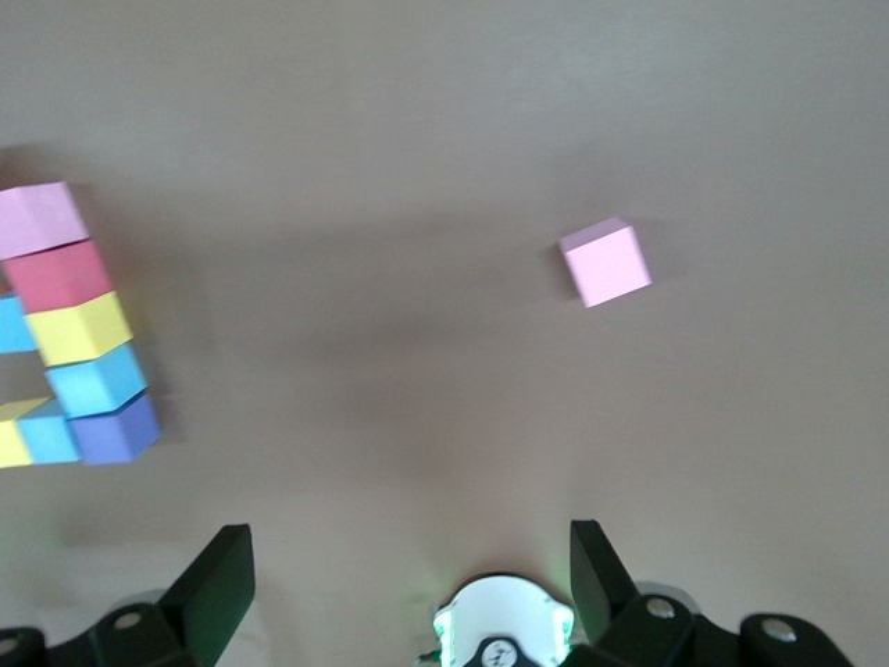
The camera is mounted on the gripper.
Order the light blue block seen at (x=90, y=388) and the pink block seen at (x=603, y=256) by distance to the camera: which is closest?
pink block
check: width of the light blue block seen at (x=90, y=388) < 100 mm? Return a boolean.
True
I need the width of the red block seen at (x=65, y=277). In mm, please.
59
